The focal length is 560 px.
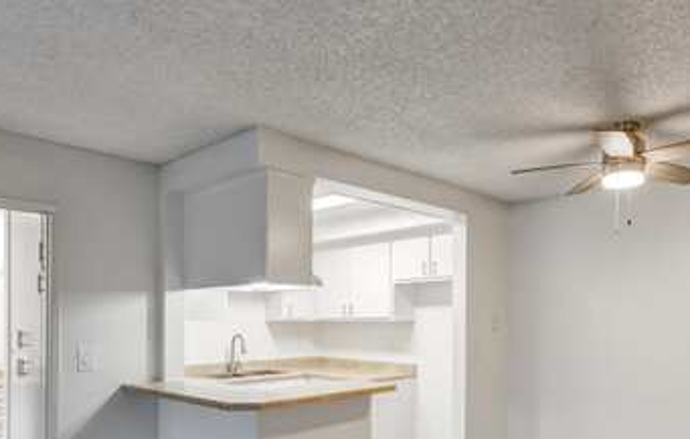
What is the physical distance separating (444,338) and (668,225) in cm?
222

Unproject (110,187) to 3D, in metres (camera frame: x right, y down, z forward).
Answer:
(-1.41, -0.17, 3.66)

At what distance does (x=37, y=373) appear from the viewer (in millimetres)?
3621

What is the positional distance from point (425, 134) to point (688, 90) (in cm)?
128

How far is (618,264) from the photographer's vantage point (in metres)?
3.89

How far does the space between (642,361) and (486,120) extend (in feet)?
7.17

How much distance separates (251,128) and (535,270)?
8.41 feet

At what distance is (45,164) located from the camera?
11.2 ft

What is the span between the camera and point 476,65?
2.27 metres

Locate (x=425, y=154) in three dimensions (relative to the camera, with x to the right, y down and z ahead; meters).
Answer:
(0.51, -0.38, 3.47)

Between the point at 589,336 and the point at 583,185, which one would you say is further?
the point at 589,336

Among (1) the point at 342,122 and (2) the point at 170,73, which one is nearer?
(2) the point at 170,73

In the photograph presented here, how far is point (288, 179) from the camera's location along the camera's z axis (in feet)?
10.5

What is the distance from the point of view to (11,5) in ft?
6.64

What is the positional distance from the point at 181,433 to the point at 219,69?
7.08 feet

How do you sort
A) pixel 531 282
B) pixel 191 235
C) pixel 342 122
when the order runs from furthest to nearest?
pixel 531 282, pixel 191 235, pixel 342 122

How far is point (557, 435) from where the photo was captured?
4056mm

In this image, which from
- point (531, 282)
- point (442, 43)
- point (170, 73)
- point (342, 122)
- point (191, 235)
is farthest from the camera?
point (531, 282)

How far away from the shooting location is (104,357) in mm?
3487

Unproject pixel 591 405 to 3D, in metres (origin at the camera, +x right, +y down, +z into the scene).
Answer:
(1.86, 1.40, 3.89)

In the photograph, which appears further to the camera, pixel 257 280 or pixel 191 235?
pixel 191 235

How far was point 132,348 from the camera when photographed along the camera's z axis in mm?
3598

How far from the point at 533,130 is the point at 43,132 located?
263 cm
